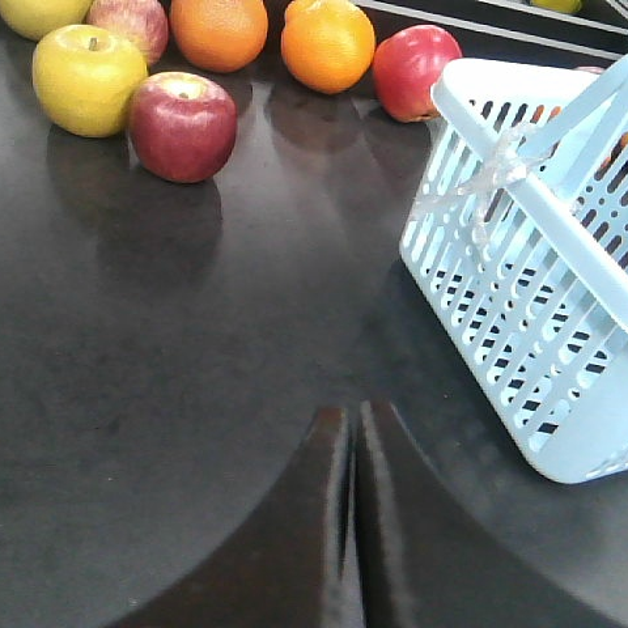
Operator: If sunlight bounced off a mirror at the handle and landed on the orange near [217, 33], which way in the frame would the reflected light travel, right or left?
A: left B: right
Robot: A
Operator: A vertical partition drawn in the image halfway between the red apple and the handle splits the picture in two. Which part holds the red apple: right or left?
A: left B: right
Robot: A
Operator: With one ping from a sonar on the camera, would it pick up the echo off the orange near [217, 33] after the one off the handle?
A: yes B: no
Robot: A
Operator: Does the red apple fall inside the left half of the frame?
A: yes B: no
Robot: A
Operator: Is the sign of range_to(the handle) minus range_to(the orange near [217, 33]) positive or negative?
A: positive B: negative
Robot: B
